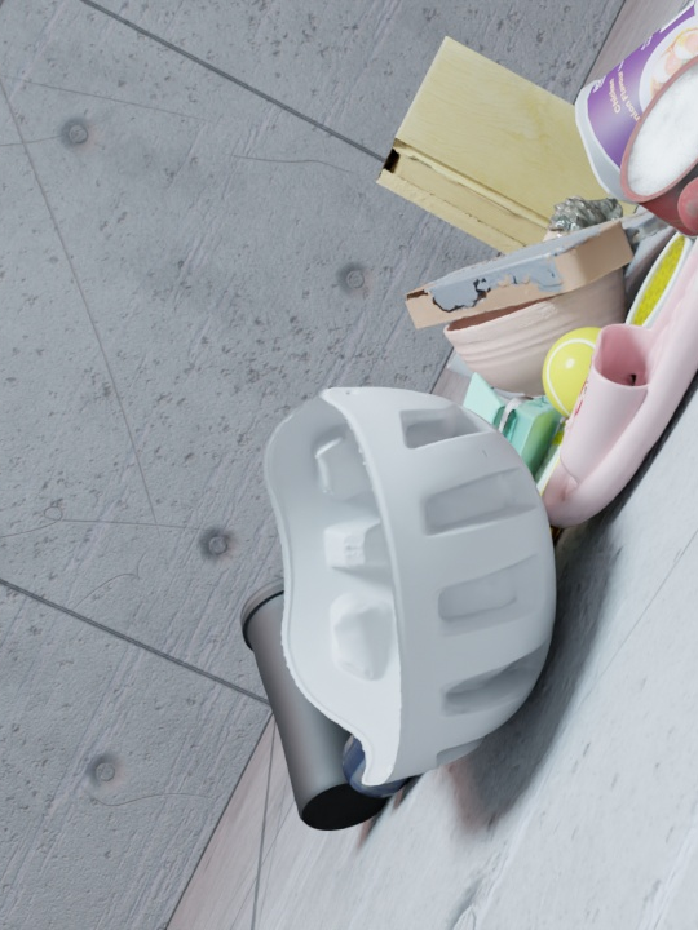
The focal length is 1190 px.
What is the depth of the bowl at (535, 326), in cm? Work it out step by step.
Edges: (446, 339), (625, 282)
Physical size: about 15.0 cm
Size in pixels = sqrt((625 - 446)^2 + (339 - 282)^2) = 188 px
Depth = focal length * physical size / size in pixels = 1190 * 15.0 / 188 = 94.9 cm
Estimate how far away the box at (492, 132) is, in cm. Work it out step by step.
Edges: (417, 90), (607, 195)
Physical size: about 22.5 cm
Size in pixels = sqrt((607 - 417)^2 + (195 - 90)^2) = 217 px
Depth = focal length * physical size / size in pixels = 1190 * 22.5 / 217 = 123.4 cm
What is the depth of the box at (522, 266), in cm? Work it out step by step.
Edges: (409, 315), (670, 227)
Physical size: about 22.1 cm
Size in pixels = sqrt((670 - 409)^2 + (315 - 227)^2) = 275 px
Depth = focal length * physical size / size in pixels = 1190 * 22.1 / 275 = 95.6 cm
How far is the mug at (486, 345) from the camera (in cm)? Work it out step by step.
Edges: (446, 328), (537, 390)
Physical size: about 11.5 cm
Size in pixels = sqrt((537 - 446)^2 + (390 - 328)^2) = 110 px
Depth = focal length * physical size / size in pixels = 1190 * 11.5 / 110 = 124.4 cm
